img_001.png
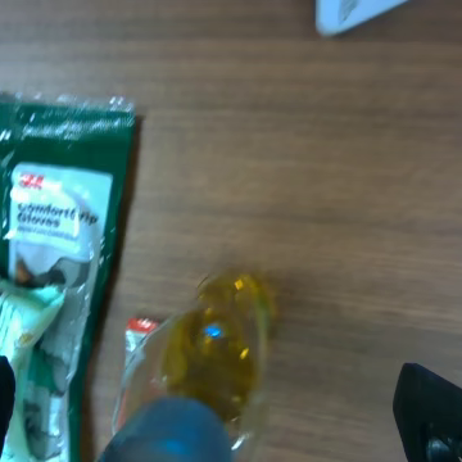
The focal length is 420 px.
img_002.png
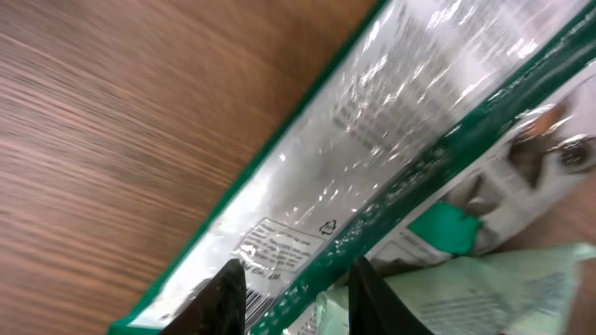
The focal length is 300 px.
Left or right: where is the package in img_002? right
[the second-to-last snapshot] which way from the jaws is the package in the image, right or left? left
